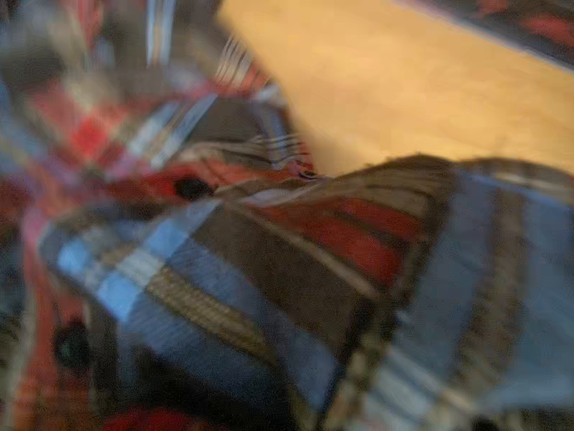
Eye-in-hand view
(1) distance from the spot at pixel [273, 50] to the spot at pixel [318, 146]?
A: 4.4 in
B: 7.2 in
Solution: A
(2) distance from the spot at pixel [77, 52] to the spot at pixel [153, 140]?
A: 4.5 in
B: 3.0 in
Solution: A
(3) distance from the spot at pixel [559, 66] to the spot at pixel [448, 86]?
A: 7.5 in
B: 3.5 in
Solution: A
